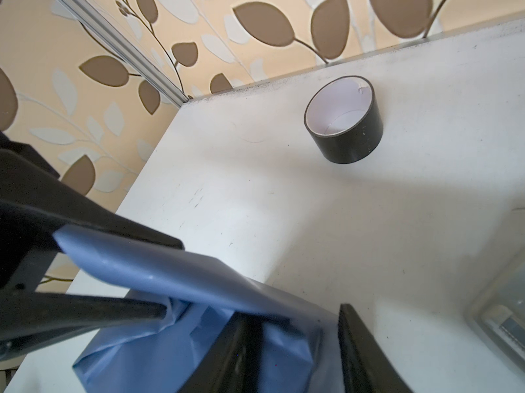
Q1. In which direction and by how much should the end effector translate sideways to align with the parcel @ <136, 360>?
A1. Left 3 inches

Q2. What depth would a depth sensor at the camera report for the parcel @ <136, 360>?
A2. Approximately 4 inches

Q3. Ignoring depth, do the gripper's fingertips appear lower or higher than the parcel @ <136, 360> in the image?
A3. Higher

